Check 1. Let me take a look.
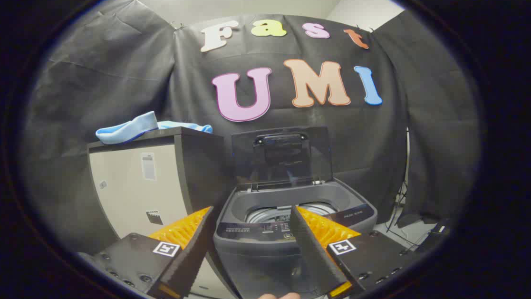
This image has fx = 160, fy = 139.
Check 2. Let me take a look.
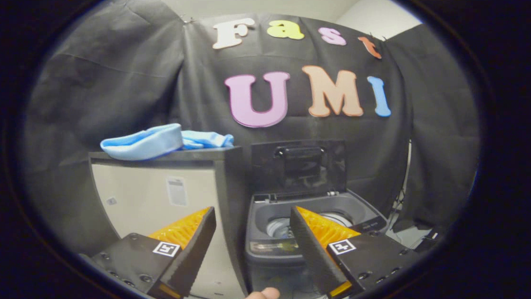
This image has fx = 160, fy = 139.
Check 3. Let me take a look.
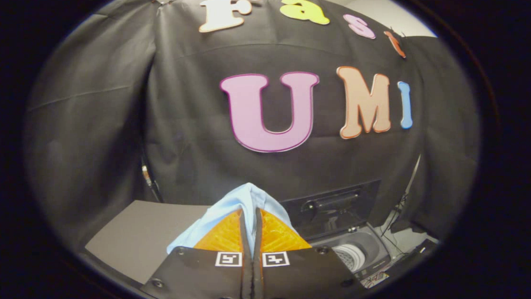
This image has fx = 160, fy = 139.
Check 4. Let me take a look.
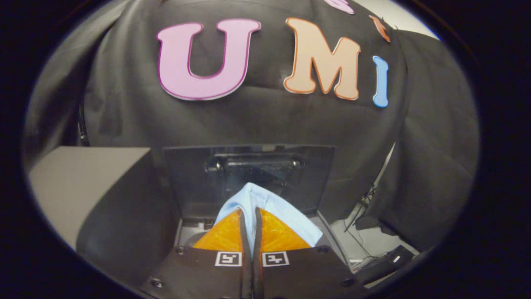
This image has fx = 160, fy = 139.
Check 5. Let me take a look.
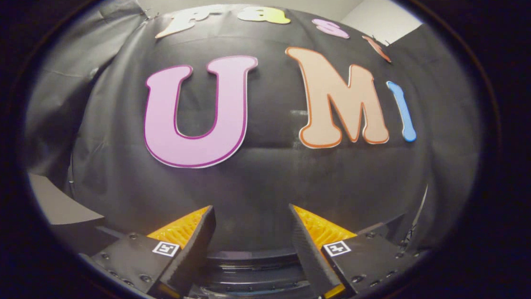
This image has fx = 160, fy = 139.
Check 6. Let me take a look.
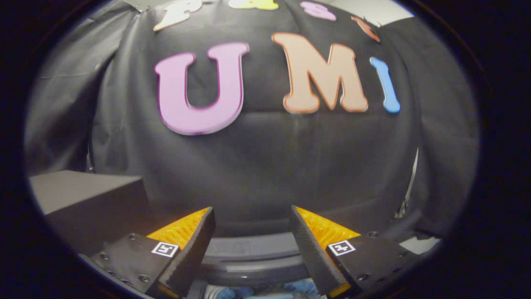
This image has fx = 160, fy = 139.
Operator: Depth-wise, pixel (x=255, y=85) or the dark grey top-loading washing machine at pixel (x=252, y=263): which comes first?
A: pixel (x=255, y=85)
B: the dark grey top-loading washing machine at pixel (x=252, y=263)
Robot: B
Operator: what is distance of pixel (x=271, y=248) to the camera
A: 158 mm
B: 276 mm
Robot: B
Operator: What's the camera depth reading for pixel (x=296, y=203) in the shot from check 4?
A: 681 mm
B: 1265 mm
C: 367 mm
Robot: C
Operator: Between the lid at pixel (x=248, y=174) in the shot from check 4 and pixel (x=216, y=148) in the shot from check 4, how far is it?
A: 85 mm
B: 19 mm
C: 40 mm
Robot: A
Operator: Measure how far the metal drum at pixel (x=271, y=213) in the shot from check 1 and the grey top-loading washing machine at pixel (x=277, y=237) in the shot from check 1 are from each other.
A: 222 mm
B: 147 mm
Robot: A
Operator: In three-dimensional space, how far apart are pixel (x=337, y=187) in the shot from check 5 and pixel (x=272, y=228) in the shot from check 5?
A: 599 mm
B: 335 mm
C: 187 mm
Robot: C
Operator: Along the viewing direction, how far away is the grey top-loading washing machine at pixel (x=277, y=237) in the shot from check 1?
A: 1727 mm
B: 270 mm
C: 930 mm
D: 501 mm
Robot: B
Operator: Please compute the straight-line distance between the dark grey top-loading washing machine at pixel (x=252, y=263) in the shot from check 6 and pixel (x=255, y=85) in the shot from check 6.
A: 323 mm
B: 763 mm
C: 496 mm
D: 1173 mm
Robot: C
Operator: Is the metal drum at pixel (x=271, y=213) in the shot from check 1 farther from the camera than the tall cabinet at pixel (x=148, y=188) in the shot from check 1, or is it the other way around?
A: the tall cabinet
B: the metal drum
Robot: B
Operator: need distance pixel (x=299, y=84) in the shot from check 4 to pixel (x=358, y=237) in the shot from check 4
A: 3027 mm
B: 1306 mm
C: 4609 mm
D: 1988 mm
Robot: B
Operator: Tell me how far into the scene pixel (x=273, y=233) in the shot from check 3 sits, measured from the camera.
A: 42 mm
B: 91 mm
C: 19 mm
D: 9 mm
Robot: B
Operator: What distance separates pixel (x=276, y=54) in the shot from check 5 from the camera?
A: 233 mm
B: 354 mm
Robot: B
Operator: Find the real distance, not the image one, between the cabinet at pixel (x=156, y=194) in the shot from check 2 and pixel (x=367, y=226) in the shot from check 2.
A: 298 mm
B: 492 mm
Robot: B
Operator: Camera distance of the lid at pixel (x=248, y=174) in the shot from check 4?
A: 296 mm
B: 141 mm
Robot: A
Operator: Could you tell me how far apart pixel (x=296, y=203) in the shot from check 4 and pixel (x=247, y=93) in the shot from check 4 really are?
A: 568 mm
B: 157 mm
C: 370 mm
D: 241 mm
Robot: C
